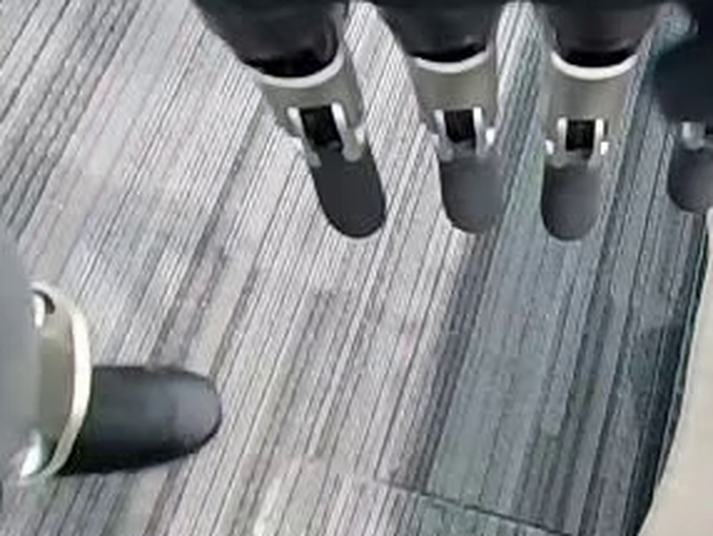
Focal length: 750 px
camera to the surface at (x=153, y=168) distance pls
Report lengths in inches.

21.2 inches

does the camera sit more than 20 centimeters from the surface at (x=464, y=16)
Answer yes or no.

no

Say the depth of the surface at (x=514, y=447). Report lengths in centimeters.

53.2 centimeters

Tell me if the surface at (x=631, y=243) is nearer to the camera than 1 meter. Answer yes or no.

yes

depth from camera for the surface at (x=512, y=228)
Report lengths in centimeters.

57.6 centimeters

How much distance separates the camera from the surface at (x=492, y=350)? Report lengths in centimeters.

54.7 centimeters

